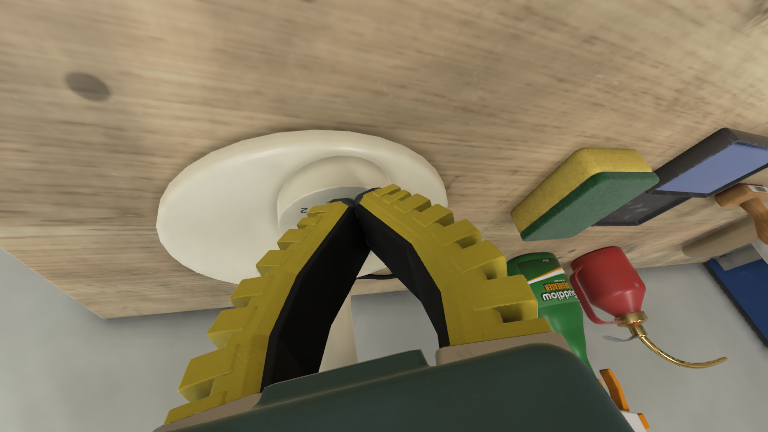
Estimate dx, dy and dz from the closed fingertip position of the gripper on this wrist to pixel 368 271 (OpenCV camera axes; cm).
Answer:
(-0.5, 5.0, 15.7)

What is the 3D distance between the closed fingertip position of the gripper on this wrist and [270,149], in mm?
61

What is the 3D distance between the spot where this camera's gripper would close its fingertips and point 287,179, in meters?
0.06

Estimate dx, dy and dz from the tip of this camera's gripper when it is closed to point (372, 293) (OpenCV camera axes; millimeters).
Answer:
(-7, 110, 312)

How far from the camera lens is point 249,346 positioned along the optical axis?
0.249 ft

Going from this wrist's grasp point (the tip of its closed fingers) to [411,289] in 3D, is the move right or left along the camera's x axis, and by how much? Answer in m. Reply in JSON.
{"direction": "right", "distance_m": 0.020}

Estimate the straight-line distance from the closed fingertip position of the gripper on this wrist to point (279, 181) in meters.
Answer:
0.06

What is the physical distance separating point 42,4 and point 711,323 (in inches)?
41.44

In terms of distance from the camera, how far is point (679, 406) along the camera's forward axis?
1.725 feet

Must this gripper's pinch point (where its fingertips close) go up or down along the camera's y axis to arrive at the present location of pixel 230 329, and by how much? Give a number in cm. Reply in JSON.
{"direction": "down", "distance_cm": 2.7}

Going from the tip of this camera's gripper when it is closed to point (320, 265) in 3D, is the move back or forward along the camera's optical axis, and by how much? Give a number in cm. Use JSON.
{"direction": "back", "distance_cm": 3.4}

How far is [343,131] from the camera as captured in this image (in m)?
0.17

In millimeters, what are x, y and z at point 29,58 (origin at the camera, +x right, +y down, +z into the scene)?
(-128, -57, 111)

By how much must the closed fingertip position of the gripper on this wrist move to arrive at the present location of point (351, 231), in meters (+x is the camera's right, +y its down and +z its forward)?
(-0.004, 0.003, -0.013)

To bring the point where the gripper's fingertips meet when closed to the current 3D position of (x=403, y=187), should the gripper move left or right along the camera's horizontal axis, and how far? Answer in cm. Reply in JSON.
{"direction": "right", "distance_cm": 2.2}

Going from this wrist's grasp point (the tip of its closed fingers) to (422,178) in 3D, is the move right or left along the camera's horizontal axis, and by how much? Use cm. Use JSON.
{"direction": "right", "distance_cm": 3.4}

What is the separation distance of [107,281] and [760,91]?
1.705ft

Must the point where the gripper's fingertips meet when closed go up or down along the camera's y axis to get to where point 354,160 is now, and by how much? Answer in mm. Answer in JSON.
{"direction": "up", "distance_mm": 33}

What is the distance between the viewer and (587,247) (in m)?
0.46

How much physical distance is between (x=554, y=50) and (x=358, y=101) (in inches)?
3.95
